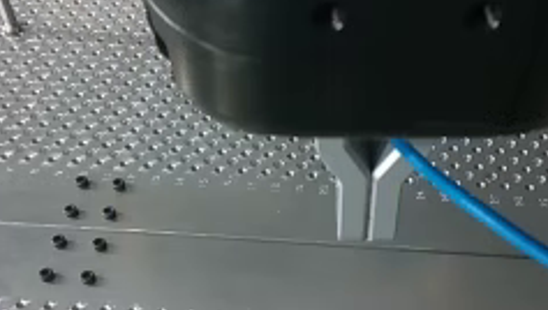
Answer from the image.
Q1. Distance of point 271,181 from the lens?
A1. I'd estimate 22.9 inches.

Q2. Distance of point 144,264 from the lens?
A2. I'd estimate 20.8 inches.

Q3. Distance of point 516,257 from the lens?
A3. I'd estimate 20.6 inches.

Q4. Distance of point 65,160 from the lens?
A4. I'd estimate 23.8 inches.

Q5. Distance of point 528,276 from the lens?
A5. I'd estimate 20.2 inches.

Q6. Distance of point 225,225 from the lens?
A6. I'd estimate 21.8 inches.

